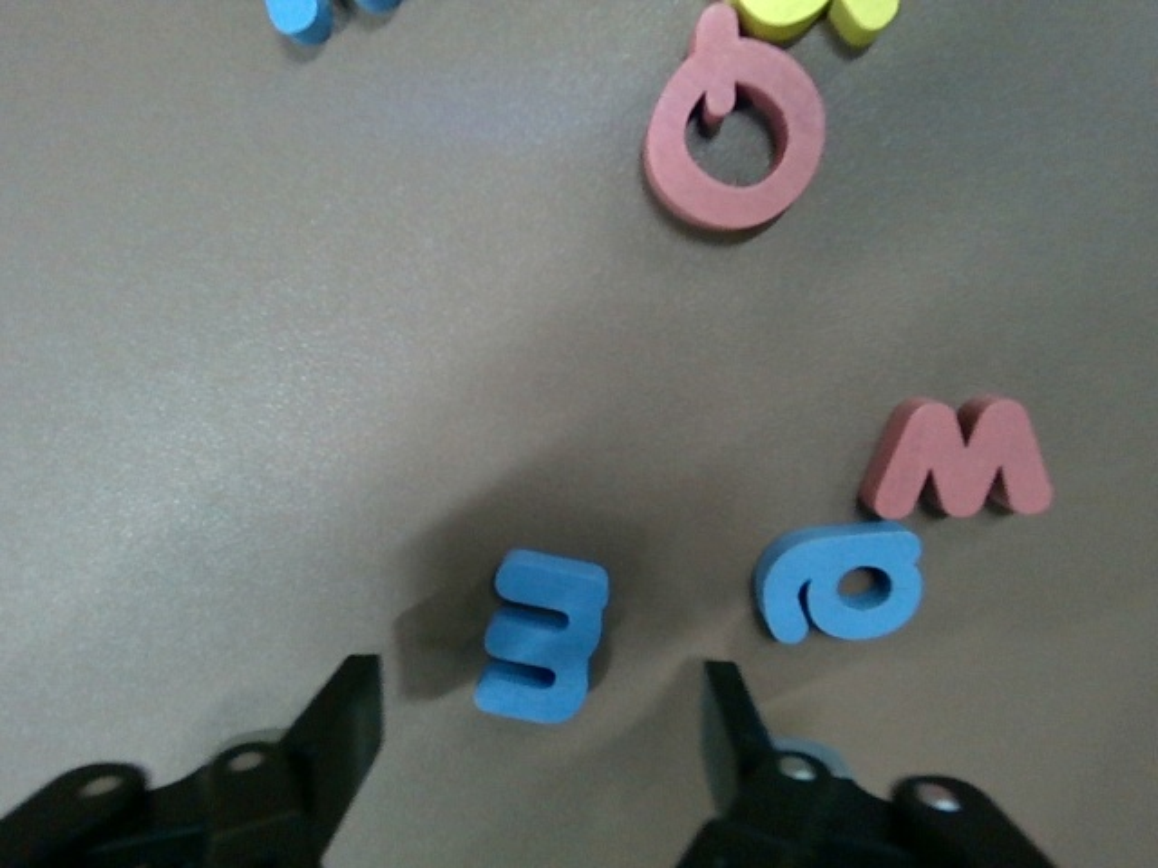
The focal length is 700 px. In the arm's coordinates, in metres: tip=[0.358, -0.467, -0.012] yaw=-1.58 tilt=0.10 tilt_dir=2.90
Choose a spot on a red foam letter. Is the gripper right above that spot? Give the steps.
Red foam letter: at (979, 451)
Where the gripper would land: (540, 706)
Offset right in the picture ≈ 0.090 m
Offset up in the picture ≈ 0.063 m
Picture right, in the arm's axes = (cos(yaw), sin(yaw)) = (cos(-1.58), sin(-1.58)) = (-0.009, -1.000)
Picture up, in the arm's axes = (-sin(yaw), cos(yaw)) = (1.000, -0.009)
Move = offset right × picture right + offset up × picture up = 0.090 × (-0.009, -1.000) + 0.063 × (1.000, -0.009) = (0.062, -0.091) m
New position = tip + move = (0.358, -0.467) + (0.062, -0.091) = (0.420, -0.558) m
Length of the move = √(0.062² + (-0.091)²) = 0.110 m
Lined up (within 0.02 m)? 0.110 ≥ 0.02, so no
